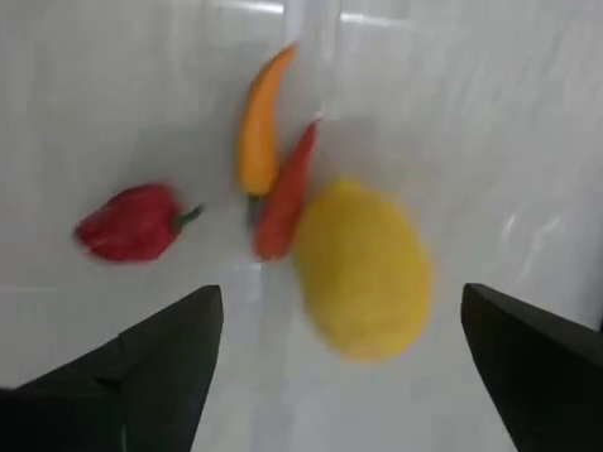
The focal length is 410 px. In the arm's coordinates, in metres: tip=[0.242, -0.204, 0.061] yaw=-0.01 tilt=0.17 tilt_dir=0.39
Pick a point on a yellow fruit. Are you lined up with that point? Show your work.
Yellow fruit: pixel (365, 268)
Spot straight below the gripper: (310, 246)
Offset right in the picture: about 0.018 m
Offset up in the picture: about -0.006 m
Picture right, in the arm's axes = (cos(yaw), sin(yaw)) = (cos(-0.01), sin(-0.01)) = (1.000, -0.010)
Picture up, in the arm's axes = (-sin(yaw), cos(yaw)) = (0.010, 1.000)
Move = offset right * picture right + offset up * picture up = 0.018 * (1.000, -0.010) + (-0.006) * (0.010, 1.000) = (0.018, -0.006) m
New position = tip + move = (0.242, -0.204) + (0.018, -0.006) = (0.260, -0.210) m
Distance to move = sqrt(0.018^2 + (-0.006)^2) = 0.019 m
Lined up (within 0.02 m)? 0.019 < 0.02, so yes
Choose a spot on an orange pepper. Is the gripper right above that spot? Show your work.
Orange pepper: pixel (258, 120)
Spot straight below the gripper: (310, 246)
Offset right in the picture: about -0.016 m
Offset up in the picture: about 0.044 m
Picture right, in the arm's axes = (cos(yaw), sin(yaw)) = (cos(-0.01), sin(-0.01)) = (1.000, -0.010)
Picture up, in the arm's axes = (-sin(yaw), cos(yaw)) = (0.010, 1.000)
Move = offset right * picture right + offset up * picture up = -0.016 * (1.000, -0.010) + 0.044 * (0.010, 1.000) = (-0.016, 0.044) m
New position = tip + move = (0.242, -0.204) + (-0.016, 0.044) = (0.226, -0.160) m
Distance to move = sqrt((-0.016)^2 + 0.044^2) = 0.047 m
Lined up (within 0.02 m)? 0.047 >= 0.02, so no
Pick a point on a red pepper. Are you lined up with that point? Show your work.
Red pepper: pixel (288, 191)
Spot straight below the gripper: (310, 246)
Offset right in the picture: about -0.005 m
Offset up in the picture: about 0.017 m
Picture right, in the arm's axes = (cos(yaw), sin(yaw)) = (cos(-0.01), sin(-0.01)) = (1.000, -0.010)
Picture up, in the arm's axes = (-sin(yaw), cos(yaw)) = (0.010, 1.000)
Move = offset right * picture right + offset up * picture up = -0.005 * (1.000, -0.010) + 0.017 * (0.010, 1.000) = (-0.005, 0.017) m
New position = tip + move = (0.242, -0.204) + (-0.005, 0.017) = (0.237, -0.187) m
Distance to move = sqrt((-0.005)^2 + 0.017^2) = 0.018 m
Lined up (within 0.02 m)? 0.018 < 0.02, so yes
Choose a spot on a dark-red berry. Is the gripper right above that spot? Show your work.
Dark-red berry: pixel (129, 221)
Spot straight below the gripper: (310, 246)
Offset right in the picture: about -0.065 m
Offset up in the picture: about 0.008 m
Picture right, in the arm's axes = (cos(yaw), sin(yaw)) = (cos(-0.01), sin(-0.01)) = (1.000, -0.010)
Picture up, in the arm's axes = (-sin(yaw), cos(yaw)) = (0.010, 1.000)
Move = offset right * picture right + offset up * picture up = -0.065 * (1.000, -0.010) + 0.008 * (0.010, 1.000) = (-0.065, 0.009) m
New position = tip + move = (0.242, -0.204) + (-0.065, 0.009) = (0.177, -0.195) m
Distance to move = sqrt((-0.065)^2 + 0.009^2) = 0.066 m
Lined up (within 0.02 m)? 0.066 >= 0.02, so no
